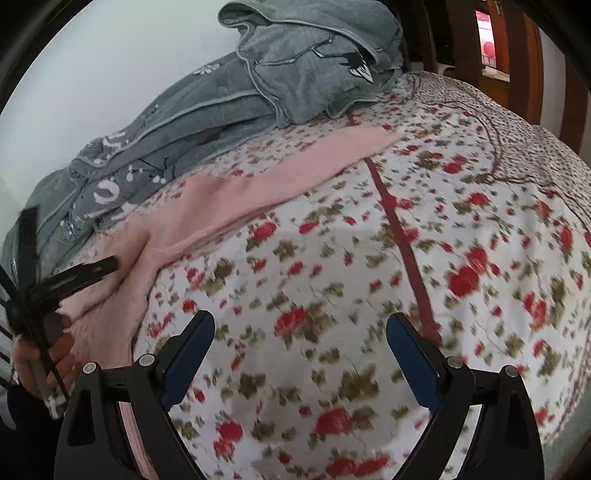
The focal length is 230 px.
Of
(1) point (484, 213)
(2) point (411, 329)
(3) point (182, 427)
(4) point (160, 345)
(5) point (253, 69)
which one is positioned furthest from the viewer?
(5) point (253, 69)

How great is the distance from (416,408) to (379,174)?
0.224 metres

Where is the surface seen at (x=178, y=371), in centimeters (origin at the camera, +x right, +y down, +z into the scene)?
(-4.6, 4.5, 6.8)

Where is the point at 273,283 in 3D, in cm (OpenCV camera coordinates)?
(-2.0, 2.5, 17.4)

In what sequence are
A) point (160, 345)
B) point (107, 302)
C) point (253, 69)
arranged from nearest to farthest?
point (160, 345) < point (107, 302) < point (253, 69)

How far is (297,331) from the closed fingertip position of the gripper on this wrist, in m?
0.018

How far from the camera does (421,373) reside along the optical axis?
6.9 centimetres

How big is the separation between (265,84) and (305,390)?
1.531 ft

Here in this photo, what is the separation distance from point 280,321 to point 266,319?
0.012 meters

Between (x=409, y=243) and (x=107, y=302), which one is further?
(x=107, y=302)

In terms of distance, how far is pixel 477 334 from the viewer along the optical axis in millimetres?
101

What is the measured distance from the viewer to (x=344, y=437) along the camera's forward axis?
0.321 ft

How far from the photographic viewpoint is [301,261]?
0.178m

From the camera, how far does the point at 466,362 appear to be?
96 mm

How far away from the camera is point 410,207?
7.23 inches

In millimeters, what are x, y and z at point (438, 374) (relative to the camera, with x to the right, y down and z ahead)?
(48, 42, 60)

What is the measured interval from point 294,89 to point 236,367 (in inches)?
16.81

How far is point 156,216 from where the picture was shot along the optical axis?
0.364 metres

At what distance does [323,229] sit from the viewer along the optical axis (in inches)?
7.61

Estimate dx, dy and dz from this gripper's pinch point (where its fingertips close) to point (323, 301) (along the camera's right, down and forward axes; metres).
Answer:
(0.014, -0.003, 0.021)

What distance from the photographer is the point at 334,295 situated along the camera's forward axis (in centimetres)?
15.0

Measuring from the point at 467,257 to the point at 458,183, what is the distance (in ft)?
0.317

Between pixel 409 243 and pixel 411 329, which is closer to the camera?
pixel 411 329

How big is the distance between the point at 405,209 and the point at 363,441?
0.181 meters

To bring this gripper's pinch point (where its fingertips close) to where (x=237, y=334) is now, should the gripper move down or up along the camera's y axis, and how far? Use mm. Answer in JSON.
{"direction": "down", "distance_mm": 24}

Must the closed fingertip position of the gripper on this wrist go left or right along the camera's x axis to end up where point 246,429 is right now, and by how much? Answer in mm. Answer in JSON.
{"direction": "left", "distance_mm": 36}

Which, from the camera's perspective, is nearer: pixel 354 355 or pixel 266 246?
pixel 354 355
